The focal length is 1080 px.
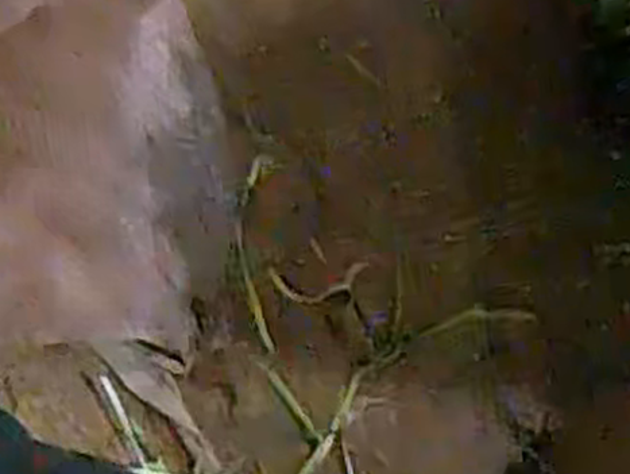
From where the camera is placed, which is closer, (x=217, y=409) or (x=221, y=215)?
(x=217, y=409)

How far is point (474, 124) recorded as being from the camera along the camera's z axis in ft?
3.601

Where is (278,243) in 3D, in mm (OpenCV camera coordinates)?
(-35, 7, 1029)

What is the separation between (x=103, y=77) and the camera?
1067 mm

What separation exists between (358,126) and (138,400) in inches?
14.85

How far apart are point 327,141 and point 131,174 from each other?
20.4 centimetres

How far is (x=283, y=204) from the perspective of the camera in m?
1.052

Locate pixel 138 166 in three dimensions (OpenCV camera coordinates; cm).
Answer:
(-16.8, -6.7, 102.3)

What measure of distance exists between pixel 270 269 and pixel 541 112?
0.300 metres

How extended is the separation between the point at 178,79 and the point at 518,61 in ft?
1.073

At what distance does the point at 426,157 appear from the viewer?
1.094 meters

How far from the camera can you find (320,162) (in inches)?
42.77

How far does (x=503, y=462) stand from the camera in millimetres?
932

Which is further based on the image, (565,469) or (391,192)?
(391,192)

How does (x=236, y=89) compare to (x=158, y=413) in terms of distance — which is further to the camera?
(x=236, y=89)

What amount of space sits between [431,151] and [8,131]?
1.353 ft

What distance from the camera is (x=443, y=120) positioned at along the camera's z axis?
1107 millimetres

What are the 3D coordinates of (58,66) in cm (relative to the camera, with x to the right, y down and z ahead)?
(-25.6, -17.0, 107.0)

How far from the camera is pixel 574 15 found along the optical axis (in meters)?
1.026

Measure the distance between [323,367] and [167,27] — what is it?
1.282 feet

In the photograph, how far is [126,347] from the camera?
91.2 cm
